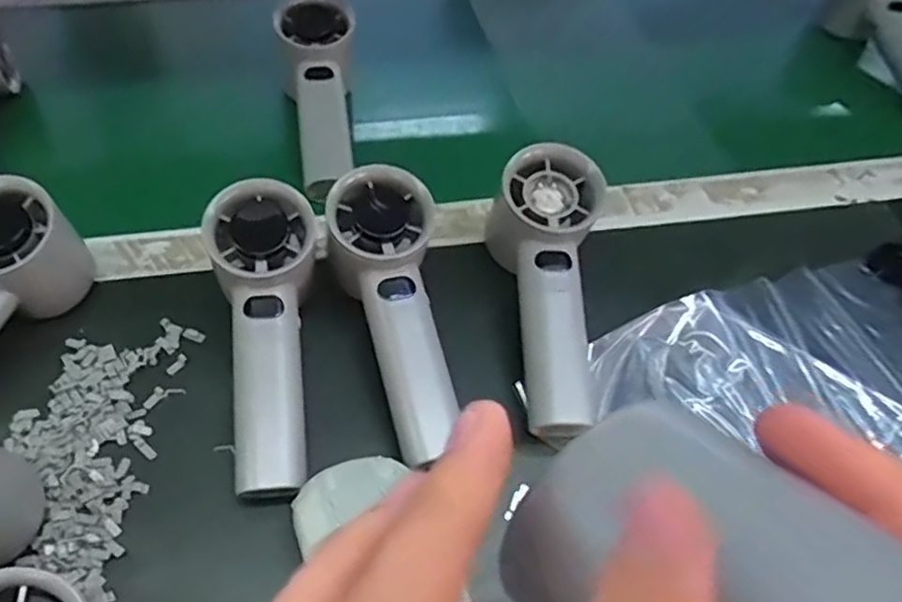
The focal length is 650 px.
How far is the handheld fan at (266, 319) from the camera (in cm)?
33.6
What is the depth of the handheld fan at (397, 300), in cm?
34.4
